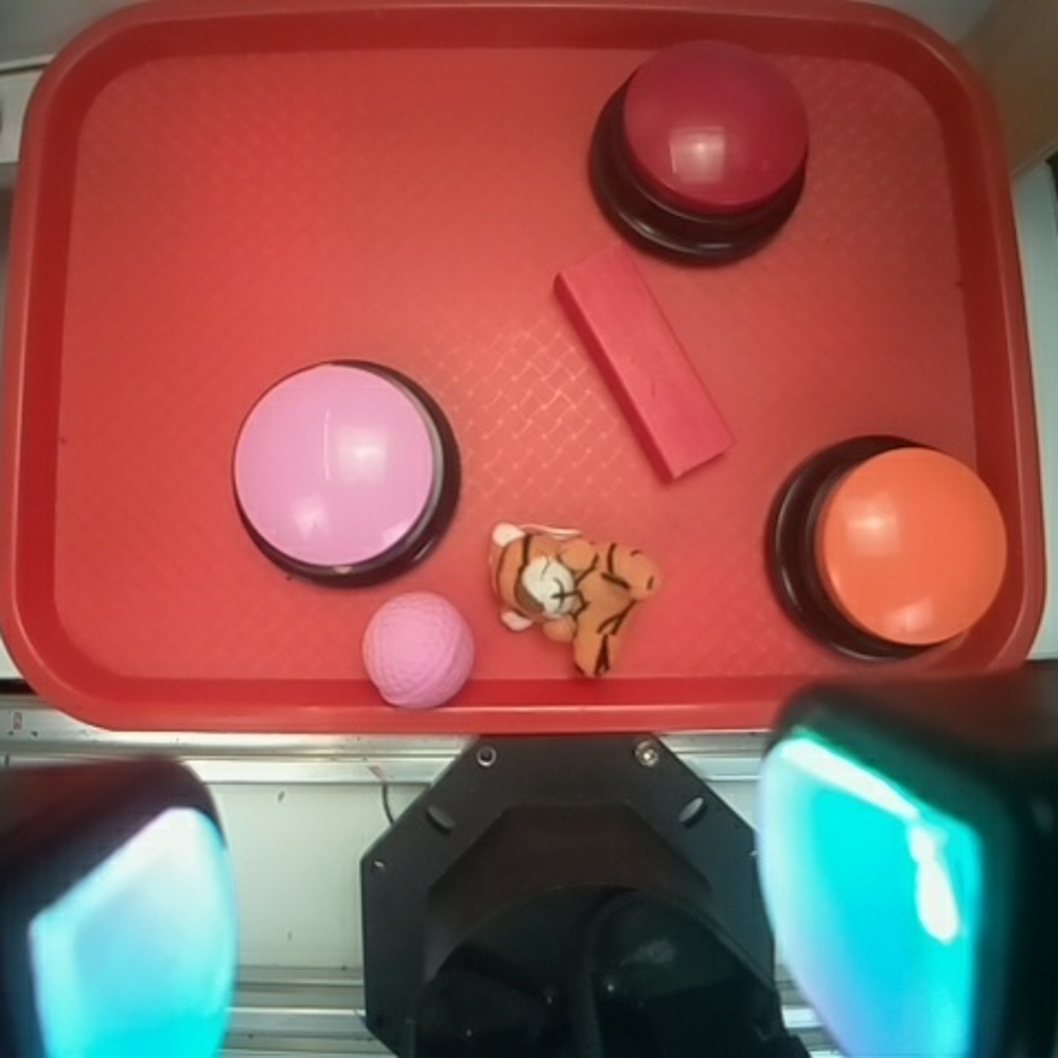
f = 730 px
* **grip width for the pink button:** 7.4 cm
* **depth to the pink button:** 25.2 cm
